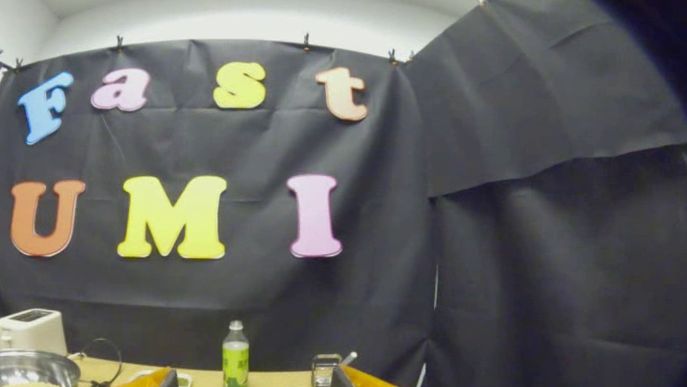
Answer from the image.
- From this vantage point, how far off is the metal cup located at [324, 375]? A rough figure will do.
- About 23 inches.
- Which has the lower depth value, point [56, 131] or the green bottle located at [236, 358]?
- The green bottle located at [236, 358], it seems.
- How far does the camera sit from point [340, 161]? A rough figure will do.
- Close to 44 inches.
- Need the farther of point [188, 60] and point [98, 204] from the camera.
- Looks like point [188, 60].
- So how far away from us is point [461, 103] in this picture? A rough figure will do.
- Looks like 40 inches.
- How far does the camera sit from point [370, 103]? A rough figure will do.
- Around 49 inches.
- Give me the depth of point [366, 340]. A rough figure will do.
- It's 37 inches away.
